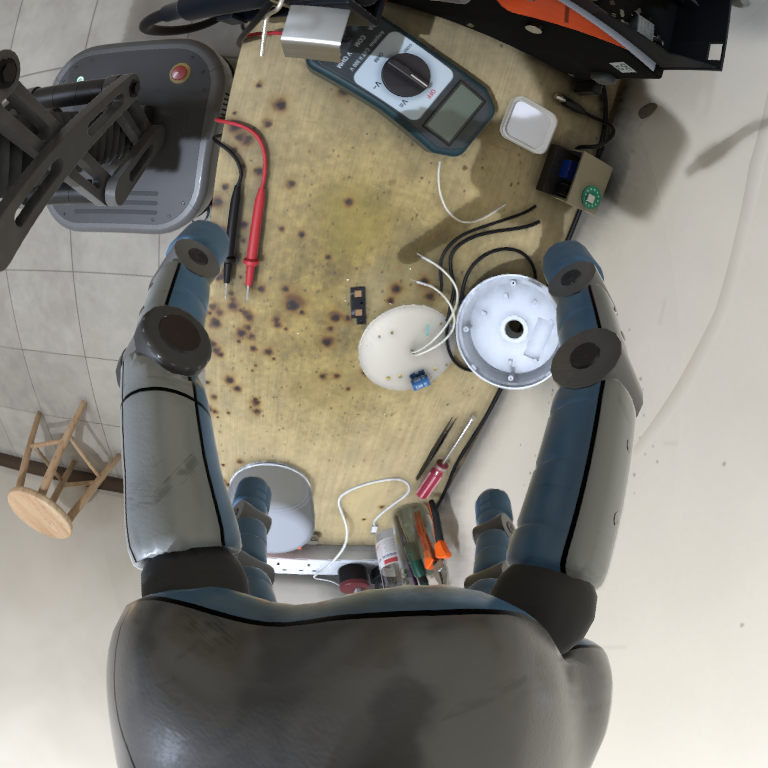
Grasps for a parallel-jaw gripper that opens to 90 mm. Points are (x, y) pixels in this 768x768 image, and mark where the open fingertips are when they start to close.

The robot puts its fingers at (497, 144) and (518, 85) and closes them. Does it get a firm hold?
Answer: Yes

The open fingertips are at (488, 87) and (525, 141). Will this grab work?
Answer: No

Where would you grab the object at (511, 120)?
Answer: [[519, 158], [534, 91]]

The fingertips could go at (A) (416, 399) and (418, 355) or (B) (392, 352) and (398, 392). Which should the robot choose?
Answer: A

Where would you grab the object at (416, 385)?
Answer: [[420, 391], [421, 364]]

